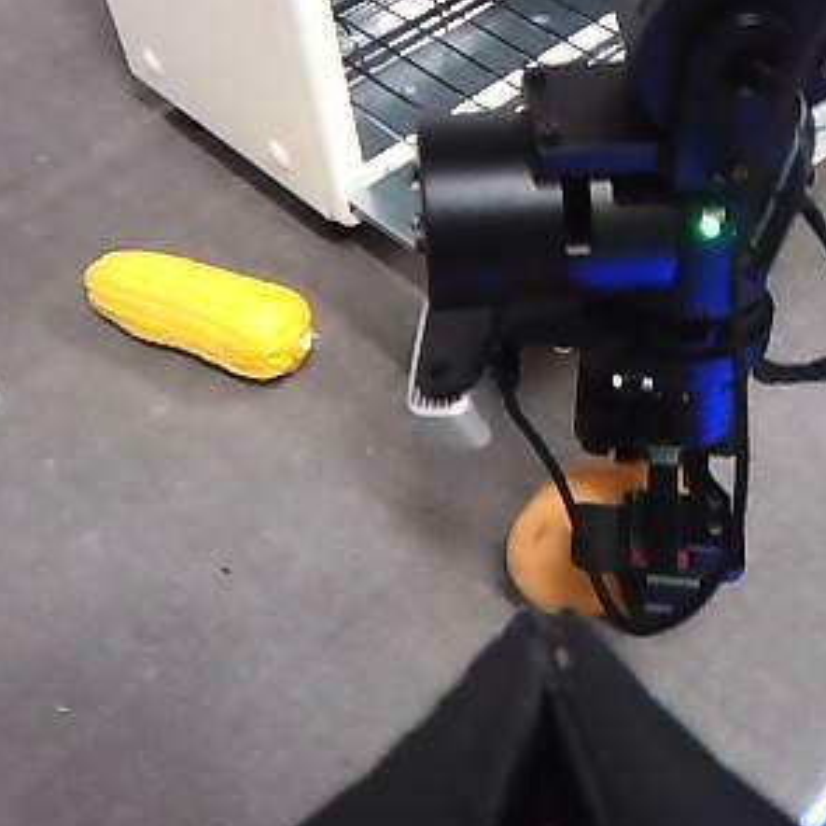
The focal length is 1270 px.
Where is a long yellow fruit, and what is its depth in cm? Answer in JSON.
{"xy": [247, 323], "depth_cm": 60.3}
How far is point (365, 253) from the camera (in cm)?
68.6
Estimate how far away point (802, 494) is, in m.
0.570
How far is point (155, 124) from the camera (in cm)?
76.8
